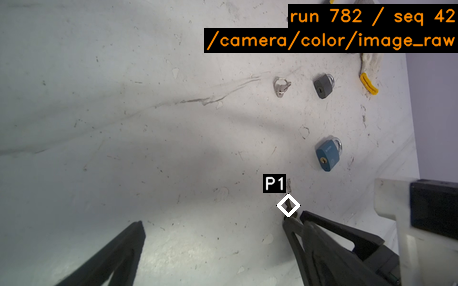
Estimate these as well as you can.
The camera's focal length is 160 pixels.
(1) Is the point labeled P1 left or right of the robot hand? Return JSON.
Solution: {"result": "right"}
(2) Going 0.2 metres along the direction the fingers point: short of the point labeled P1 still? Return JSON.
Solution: {"result": false}
